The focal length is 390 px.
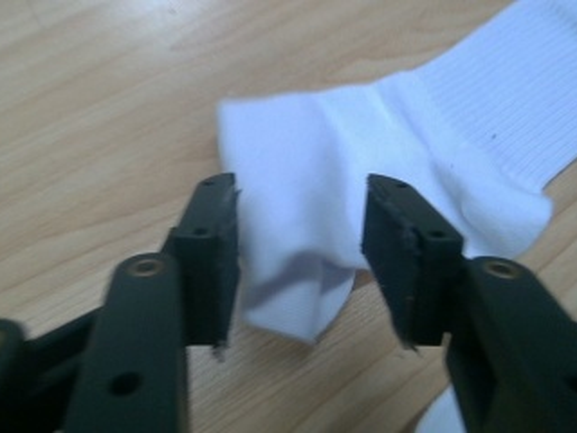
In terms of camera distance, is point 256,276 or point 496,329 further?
point 256,276

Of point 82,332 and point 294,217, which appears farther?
point 294,217

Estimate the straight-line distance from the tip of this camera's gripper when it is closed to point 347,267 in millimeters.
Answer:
42

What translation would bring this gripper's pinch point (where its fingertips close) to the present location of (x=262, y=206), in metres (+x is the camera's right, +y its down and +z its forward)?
(-0.010, 0.001, 0.023)

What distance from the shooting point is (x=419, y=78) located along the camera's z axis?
175 millimetres

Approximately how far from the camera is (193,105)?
170mm

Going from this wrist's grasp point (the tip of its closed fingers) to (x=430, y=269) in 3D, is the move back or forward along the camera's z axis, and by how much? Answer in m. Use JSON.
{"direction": "back", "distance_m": 0.030}

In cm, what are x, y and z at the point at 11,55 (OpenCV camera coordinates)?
(-13.0, -7.6, 17.8)

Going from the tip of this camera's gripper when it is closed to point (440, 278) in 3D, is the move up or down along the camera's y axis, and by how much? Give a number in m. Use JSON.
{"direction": "down", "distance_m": 0.017}

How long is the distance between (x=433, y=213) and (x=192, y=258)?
0.052 meters

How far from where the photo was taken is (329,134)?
15.6cm

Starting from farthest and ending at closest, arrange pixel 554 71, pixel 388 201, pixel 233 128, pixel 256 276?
1. pixel 554 71
2. pixel 233 128
3. pixel 256 276
4. pixel 388 201

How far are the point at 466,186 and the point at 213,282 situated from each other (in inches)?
4.36

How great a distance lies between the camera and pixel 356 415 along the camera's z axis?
12.9 centimetres

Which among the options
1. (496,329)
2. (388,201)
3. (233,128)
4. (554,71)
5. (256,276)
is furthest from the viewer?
(554,71)

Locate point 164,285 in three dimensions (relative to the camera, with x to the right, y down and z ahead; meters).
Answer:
(-0.022, 0.012, 0.069)

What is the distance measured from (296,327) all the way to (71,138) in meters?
0.123

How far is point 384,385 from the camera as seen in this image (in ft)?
0.435

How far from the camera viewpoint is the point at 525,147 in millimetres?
164

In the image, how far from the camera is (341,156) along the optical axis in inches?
5.99

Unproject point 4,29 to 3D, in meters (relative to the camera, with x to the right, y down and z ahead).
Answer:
(-0.137, -0.090, 0.183)

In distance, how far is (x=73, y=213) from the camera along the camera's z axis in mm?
152

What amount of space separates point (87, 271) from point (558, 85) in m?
0.211

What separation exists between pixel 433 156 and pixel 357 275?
2.23 inches

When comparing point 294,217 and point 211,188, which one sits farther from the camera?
point 294,217

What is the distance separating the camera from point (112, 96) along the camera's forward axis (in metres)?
0.171

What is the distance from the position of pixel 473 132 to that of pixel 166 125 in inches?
5.04
